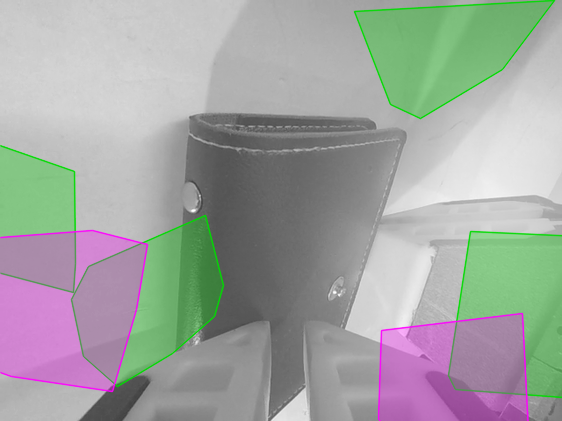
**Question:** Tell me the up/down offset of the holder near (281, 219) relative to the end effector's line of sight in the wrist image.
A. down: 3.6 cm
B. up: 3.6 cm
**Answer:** B.

